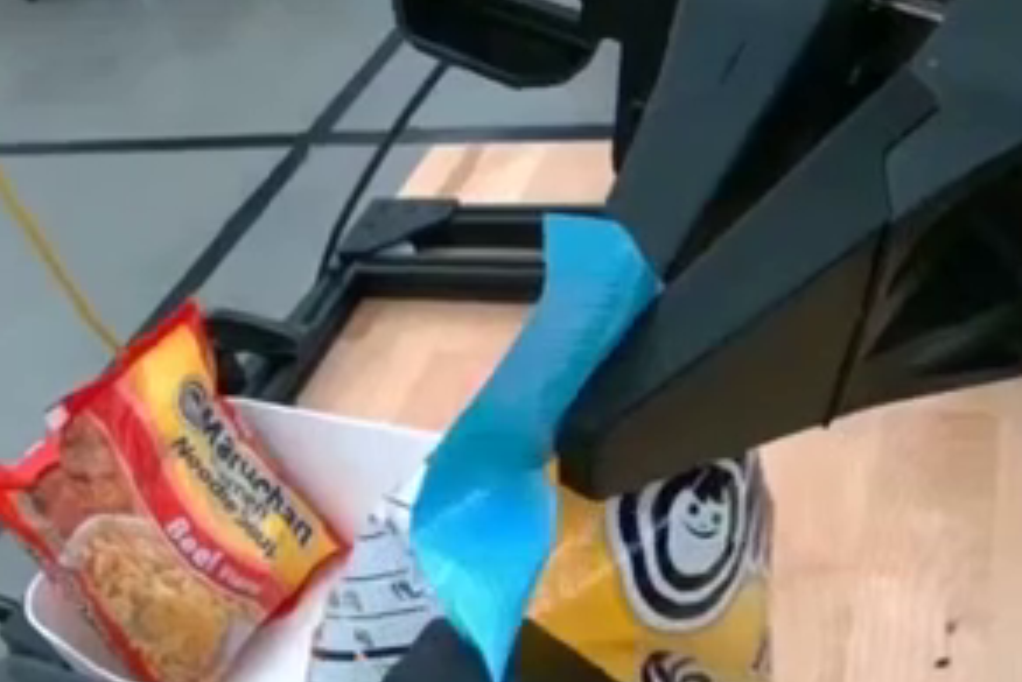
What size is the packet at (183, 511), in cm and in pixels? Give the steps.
Physical size ≈ 12.3 cm
Endpoints: (78, 391), (272, 613)
Apparent size = √((272 − 78)² + (613 − 391)²) = 295 px
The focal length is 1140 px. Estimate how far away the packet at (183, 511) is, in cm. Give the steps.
Distance = focal length × physical size ÷ apparent size = 1140 × 12.3 ÷ 295 = 47.5 cm
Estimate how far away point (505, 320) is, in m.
0.638
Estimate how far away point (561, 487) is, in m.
0.111
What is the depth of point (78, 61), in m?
3.735
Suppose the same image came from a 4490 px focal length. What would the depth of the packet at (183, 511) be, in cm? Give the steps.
Distance = focal length × physical size ÷ apparent size = 4490 × 12.3 ÷ 295 = 187.2 cm
